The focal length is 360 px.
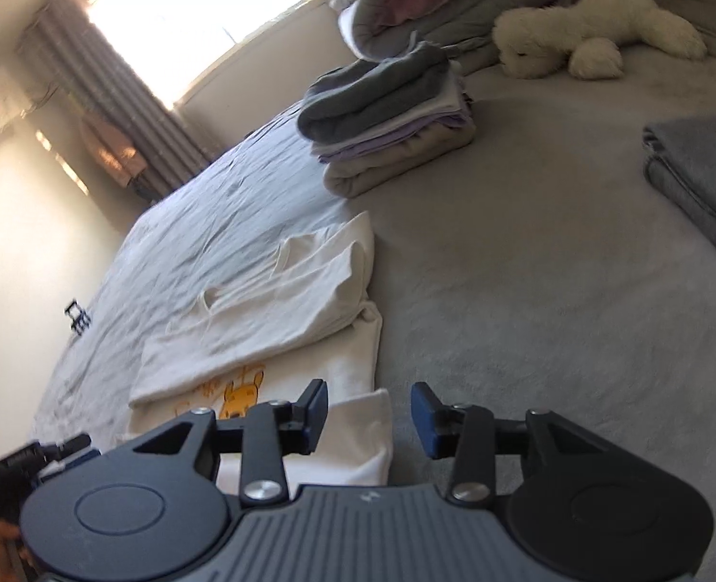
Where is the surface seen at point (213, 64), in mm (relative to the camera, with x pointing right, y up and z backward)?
(-1023, 1599, -1981)

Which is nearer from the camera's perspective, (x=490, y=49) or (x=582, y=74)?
(x=582, y=74)

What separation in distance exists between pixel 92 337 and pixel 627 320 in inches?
45.90

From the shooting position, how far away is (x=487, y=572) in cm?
3.5

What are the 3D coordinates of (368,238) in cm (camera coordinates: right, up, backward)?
(1.0, 4.7, -31.7)

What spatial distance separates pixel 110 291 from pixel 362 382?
1.233 m

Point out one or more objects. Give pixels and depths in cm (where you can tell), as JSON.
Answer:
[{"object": "folded grey towel", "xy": [698, 177]}, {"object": "small black stand", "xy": [78, 318], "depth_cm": 102.0}, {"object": "white plush toy", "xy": [598, 34]}]

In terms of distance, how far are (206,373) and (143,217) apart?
1678 millimetres

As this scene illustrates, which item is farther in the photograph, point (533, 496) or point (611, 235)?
point (611, 235)

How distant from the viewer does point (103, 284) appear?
128.5 cm

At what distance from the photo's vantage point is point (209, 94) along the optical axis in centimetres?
210.0

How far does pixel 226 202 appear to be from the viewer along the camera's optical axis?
0.775m

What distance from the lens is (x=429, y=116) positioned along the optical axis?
12.63 inches

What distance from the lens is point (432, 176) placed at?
1.169 feet

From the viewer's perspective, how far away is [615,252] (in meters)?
0.183

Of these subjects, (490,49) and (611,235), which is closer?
(611,235)

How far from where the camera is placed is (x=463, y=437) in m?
0.075

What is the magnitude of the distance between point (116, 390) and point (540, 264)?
0.616 meters
